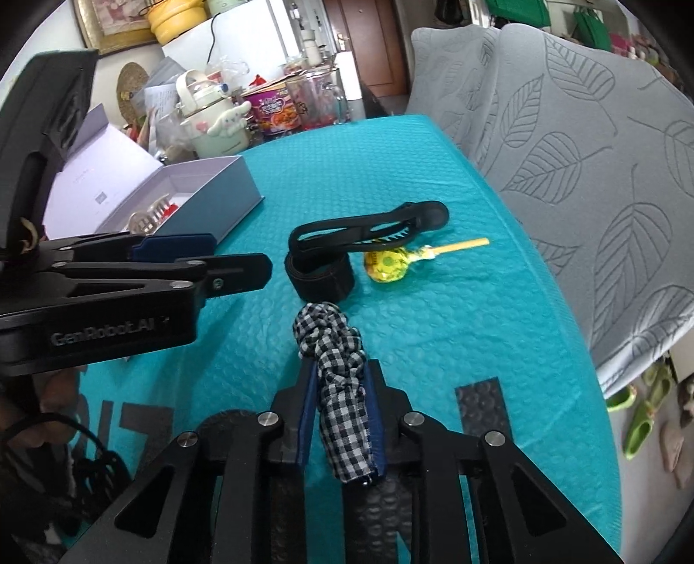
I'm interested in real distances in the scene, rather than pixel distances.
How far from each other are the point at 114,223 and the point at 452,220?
1.441 feet

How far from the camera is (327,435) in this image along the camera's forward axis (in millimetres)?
95

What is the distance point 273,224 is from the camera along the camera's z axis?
241mm

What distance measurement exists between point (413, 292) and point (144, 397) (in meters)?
0.213

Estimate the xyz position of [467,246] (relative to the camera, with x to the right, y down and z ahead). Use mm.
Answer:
(76, -23, 157)

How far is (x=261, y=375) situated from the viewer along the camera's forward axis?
148mm

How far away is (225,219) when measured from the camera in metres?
0.244

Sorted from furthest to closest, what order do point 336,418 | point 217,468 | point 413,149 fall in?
point 413,149 > point 336,418 > point 217,468

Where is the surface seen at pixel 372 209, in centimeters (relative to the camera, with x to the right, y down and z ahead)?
(2.2, -6.1, 22.1)

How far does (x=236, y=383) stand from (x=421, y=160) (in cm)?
26.1

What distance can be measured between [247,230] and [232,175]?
5.9cm

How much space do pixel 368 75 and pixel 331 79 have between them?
3.677m

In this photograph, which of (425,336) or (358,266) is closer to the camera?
(425,336)

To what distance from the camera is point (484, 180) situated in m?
0.207

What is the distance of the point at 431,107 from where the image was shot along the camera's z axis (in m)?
0.607

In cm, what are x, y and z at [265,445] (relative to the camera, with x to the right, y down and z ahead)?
(-2.3, 4.6, 6.4)

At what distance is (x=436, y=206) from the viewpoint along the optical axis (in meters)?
0.175

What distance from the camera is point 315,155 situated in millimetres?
307

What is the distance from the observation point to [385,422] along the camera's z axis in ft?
0.241

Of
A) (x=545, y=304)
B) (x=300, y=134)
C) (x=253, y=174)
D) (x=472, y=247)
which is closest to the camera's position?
(x=545, y=304)

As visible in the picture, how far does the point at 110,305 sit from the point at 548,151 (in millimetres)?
407

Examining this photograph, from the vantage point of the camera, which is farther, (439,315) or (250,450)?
(439,315)
